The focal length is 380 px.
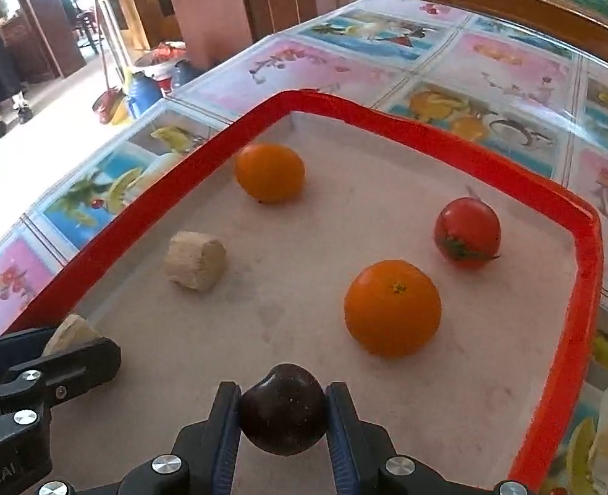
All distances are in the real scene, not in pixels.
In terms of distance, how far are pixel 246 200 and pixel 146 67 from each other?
5.453ft

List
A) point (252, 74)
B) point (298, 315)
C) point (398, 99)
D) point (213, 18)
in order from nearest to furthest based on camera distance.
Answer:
point (298, 315), point (398, 99), point (252, 74), point (213, 18)

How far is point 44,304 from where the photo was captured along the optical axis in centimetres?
14.7

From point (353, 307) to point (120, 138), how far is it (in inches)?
8.75

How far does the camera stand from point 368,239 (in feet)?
0.589

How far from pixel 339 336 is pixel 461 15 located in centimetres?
44.2

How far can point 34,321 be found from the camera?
0.471 ft

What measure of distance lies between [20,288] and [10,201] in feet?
6.556

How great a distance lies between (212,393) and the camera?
0.450 feet

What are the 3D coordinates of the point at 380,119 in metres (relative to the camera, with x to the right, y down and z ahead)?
(0.043, -0.072, 0.204)

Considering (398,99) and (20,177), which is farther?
(20,177)

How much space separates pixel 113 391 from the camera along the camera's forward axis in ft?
0.456

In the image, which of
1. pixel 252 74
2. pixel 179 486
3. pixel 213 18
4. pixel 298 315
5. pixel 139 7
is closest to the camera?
pixel 179 486

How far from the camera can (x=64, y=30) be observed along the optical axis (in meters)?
2.549

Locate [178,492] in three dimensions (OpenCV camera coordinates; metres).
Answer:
(-0.026, 0.051, 0.065)

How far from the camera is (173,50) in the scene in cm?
153.6

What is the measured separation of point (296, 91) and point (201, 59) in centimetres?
152.3

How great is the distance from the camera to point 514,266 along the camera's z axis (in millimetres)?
162

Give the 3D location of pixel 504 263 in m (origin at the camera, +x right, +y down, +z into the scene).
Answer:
(0.096, 0.005, 0.163)

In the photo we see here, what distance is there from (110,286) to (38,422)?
10.5cm

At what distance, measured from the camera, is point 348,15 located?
39.6 centimetres

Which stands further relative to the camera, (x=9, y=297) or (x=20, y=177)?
(x=20, y=177)
